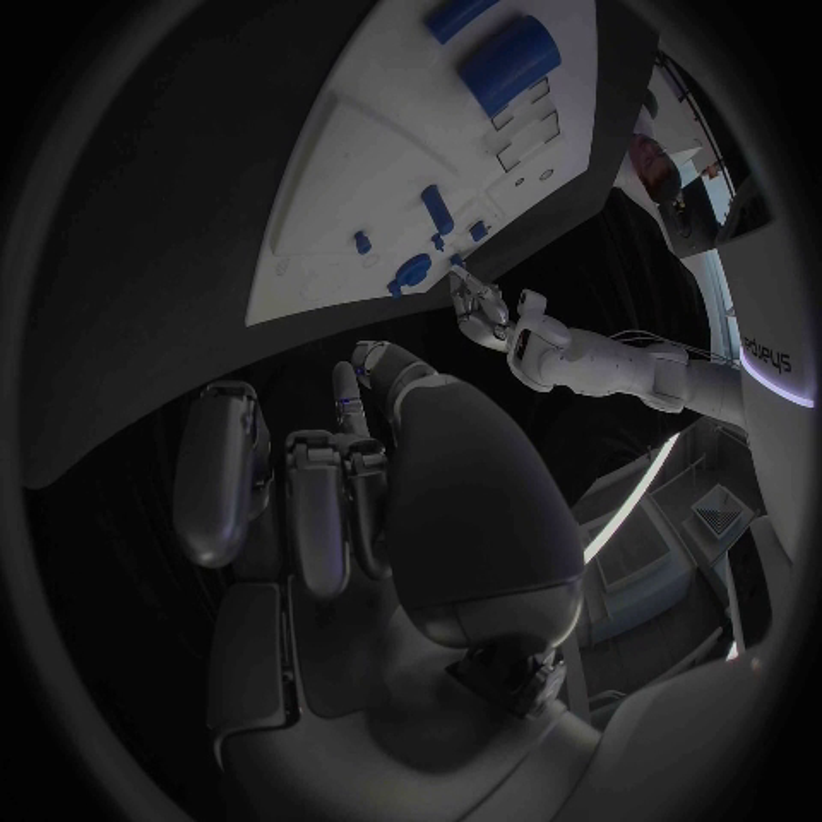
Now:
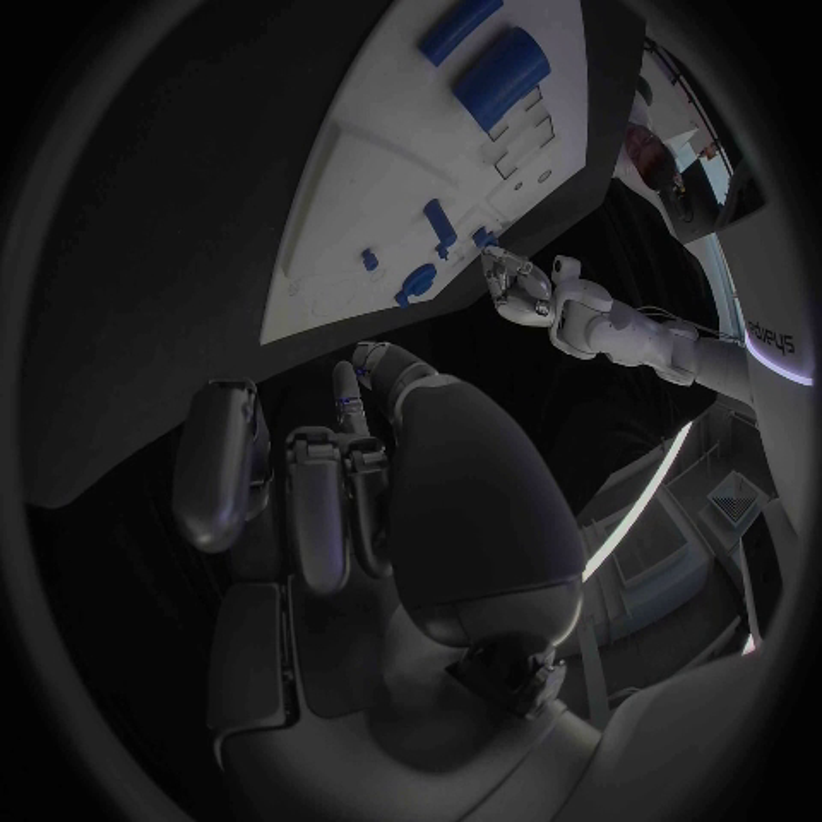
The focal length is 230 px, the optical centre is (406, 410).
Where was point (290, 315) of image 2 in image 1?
[277, 297]
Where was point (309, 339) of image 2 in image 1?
[297, 324]
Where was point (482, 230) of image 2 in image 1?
[480, 224]
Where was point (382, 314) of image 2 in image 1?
[374, 302]
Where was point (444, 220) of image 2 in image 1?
[442, 208]
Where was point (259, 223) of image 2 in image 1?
[247, 195]
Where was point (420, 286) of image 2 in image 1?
[414, 277]
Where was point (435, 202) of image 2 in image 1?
[434, 188]
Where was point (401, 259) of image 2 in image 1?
[396, 246]
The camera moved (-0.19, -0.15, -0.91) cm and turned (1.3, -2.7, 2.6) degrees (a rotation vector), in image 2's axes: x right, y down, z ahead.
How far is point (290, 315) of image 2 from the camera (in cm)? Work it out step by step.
Same point in image 1: (277, 297)
Lens distortion: too large to triangulate
Depth by eye ≈ 23.4 cm
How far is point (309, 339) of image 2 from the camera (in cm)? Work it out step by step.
Same point in image 1: (297, 324)
Lens distortion: too large to triangulate
Depth by eye ≈ 32.7 cm
